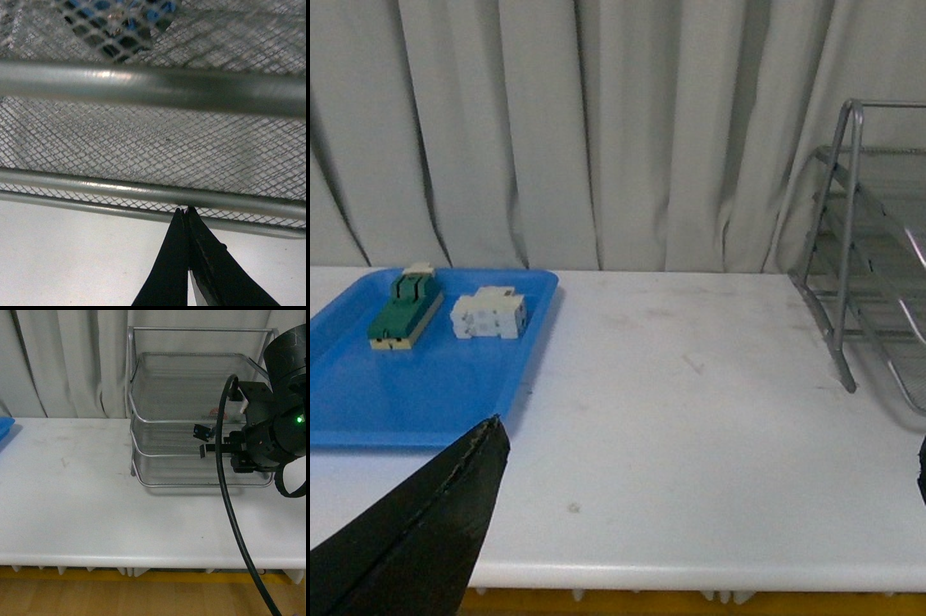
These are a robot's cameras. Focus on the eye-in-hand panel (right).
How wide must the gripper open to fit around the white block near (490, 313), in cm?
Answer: Approx. 8.5 centimetres
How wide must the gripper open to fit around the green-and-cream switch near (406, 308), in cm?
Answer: Approx. 5.5 centimetres
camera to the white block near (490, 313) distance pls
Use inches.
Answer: Approx. 22.8 inches
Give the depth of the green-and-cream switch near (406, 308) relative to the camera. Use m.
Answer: Approx. 0.600 metres
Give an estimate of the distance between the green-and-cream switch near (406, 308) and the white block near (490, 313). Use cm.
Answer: Approx. 10.8 centimetres
